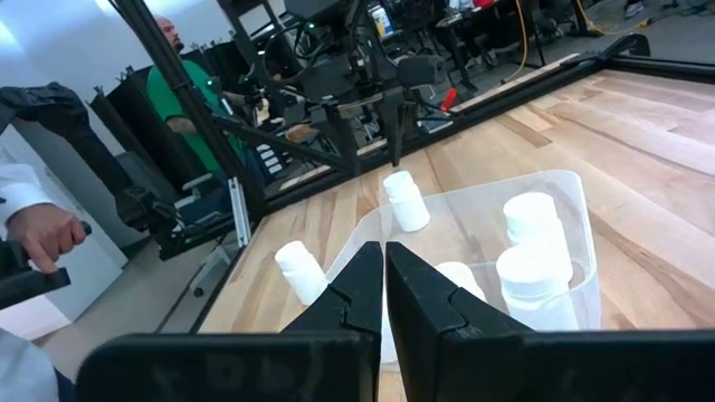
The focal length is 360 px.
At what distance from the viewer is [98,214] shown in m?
4.057

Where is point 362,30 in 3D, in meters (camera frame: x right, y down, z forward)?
(0.008, -0.177, 0.381)

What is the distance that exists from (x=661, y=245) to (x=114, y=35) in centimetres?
450.3

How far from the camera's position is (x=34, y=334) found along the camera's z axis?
3496 millimetres

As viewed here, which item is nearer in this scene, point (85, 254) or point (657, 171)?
point (657, 171)

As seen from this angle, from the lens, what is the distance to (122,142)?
3.536 metres

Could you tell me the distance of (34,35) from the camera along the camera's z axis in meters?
3.551

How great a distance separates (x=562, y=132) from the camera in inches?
20.64

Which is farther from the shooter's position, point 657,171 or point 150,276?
point 150,276

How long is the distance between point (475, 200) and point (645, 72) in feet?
1.501

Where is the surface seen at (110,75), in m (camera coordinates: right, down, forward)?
(-2.496, -1.263, 3.682)

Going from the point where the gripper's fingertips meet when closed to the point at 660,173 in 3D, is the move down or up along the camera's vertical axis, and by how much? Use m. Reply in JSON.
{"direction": "up", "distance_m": 0.044}

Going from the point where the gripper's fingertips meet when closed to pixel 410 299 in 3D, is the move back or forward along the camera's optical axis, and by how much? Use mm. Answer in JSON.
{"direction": "back", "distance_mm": 33}

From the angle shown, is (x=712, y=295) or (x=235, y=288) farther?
(x=235, y=288)

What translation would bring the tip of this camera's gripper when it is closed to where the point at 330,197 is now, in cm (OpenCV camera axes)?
(-5.9, -2.3, 61.8)

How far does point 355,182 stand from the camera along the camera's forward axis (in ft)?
2.408

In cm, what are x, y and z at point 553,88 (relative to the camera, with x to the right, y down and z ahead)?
(37.7, -20.9, 68.5)

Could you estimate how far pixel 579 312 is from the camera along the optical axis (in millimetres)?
223

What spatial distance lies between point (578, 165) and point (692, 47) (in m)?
3.416

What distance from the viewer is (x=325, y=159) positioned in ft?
2.507

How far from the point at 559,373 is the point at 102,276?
15.555 ft

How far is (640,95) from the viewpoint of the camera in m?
0.513

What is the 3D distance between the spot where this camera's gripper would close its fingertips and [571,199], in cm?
22.9

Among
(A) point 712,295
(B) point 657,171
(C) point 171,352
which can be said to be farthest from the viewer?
(B) point 657,171

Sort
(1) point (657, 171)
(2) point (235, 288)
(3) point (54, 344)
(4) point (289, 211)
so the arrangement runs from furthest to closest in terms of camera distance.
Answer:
1. (3) point (54, 344)
2. (4) point (289, 211)
3. (2) point (235, 288)
4. (1) point (657, 171)

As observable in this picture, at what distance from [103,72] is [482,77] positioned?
392.7 centimetres

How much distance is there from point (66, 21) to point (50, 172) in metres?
1.540
